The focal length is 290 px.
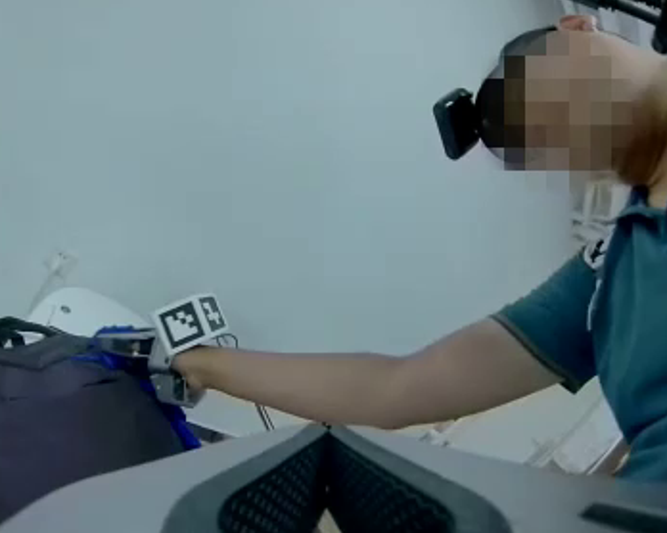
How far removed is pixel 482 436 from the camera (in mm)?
2292

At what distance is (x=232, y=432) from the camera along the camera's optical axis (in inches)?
46.28

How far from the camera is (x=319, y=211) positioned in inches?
35.91

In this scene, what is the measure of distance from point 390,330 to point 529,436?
78.19 inches

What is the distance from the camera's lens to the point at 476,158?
1.080 meters

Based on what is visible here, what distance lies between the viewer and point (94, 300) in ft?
1.820

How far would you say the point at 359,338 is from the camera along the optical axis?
4.056 feet

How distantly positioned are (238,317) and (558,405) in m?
2.750

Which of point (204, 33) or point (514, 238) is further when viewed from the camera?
point (514, 238)

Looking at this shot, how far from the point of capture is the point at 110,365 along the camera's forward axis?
36.1 centimetres

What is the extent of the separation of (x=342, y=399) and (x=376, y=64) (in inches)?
35.62

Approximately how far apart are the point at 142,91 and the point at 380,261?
3.040ft

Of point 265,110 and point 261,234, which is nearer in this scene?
point 265,110

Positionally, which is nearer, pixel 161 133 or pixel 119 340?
pixel 119 340

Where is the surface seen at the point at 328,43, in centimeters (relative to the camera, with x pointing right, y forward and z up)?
(-0.9, 70.6, 62.6)

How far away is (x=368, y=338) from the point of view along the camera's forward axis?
1.261 meters

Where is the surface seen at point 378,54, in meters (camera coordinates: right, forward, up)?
(0.138, 0.770, 0.640)
